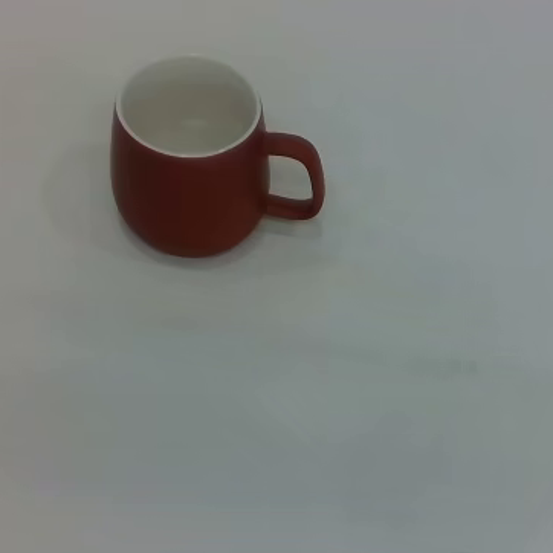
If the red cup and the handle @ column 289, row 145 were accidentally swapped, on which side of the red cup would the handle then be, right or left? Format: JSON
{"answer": "left"}
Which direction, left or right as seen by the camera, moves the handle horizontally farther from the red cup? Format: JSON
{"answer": "right"}
